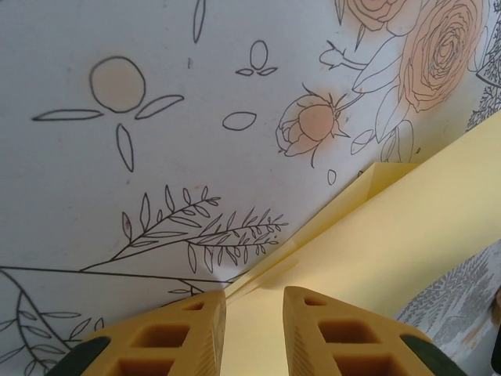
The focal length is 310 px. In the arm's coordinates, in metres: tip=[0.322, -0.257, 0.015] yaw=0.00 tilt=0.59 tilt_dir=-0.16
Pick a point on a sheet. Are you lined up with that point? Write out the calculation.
Sheet: at (407, 251)
Going straight down, the gripper lands at: (244, 292)
Offset right in the image ≈ 0.096 m
Offset up in the image ≈ -0.032 m (measured in the arm's xy plane; from this camera angle, the point appears above the landing spot)
Image right, in the arm's axes = (cos(yaw), sin(yaw)) = (cos(0.00), sin(0.00)) = (1.000, 0.000)
Image up, in the arm's axes = (-sin(yaw), cos(yaw)) = (0.000, 1.000)
Move = offset right · image right + offset up · image up = 0.096 · (1.000, 0.000) + (-0.032) · (0.000, 1.000) = (0.096, -0.032) m
Goal = tip + move = (0.322, -0.257) + (0.096, -0.032) = (0.418, -0.289) m
Distance to move = √(0.096² + (-0.032)²) = 0.101 m
Lined up (within 0.02 m)? 0.101 ≥ 0.02, so no
